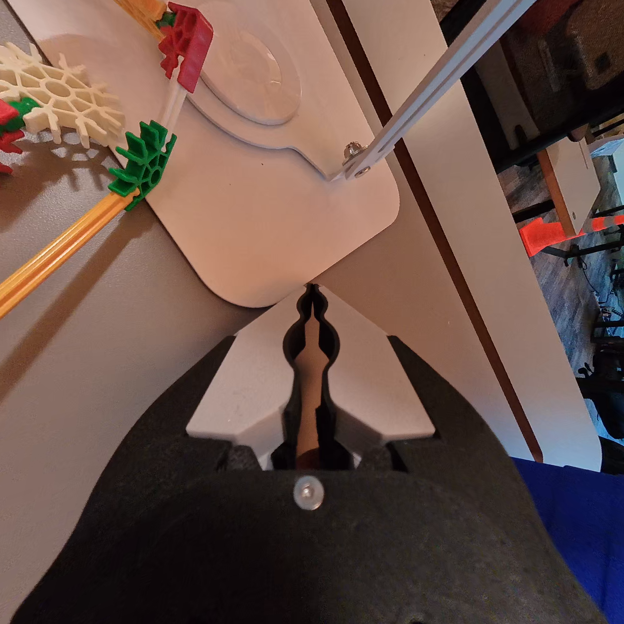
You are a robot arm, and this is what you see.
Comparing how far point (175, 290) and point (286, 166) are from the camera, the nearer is point (175, 290).
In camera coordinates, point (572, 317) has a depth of 116.2 in.
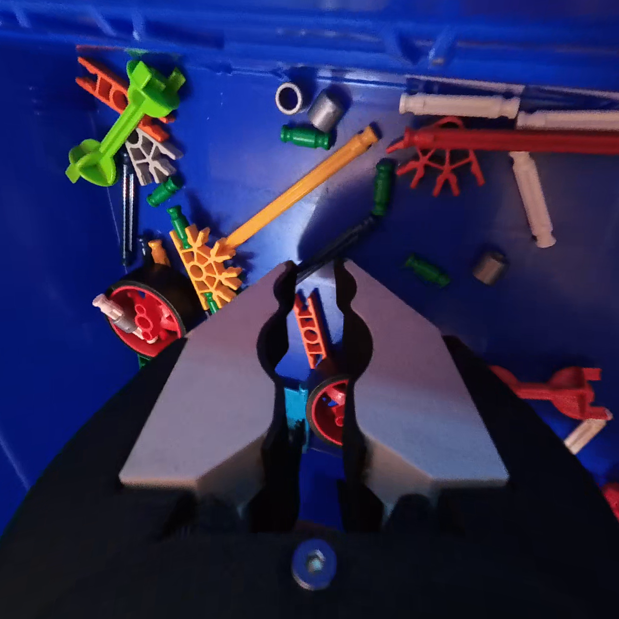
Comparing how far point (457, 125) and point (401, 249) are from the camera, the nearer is point (457, 125).
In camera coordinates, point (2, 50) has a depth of 4.7 in.
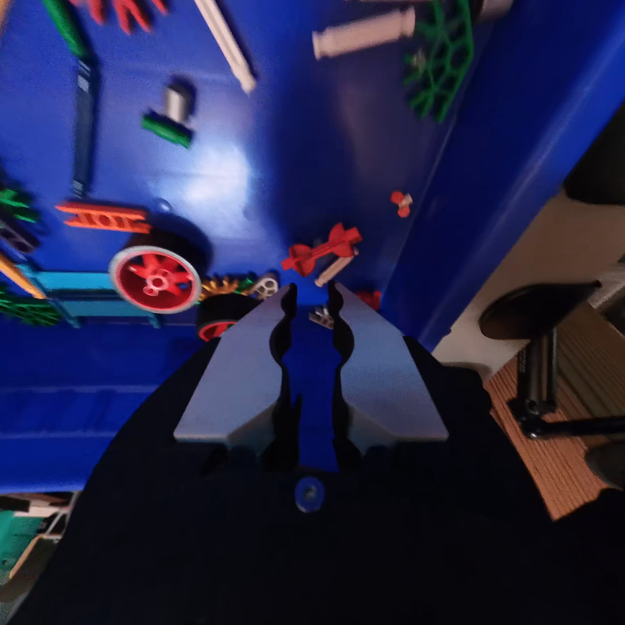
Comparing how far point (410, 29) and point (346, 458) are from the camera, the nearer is point (410, 29).
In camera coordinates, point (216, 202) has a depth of 5.2 in.
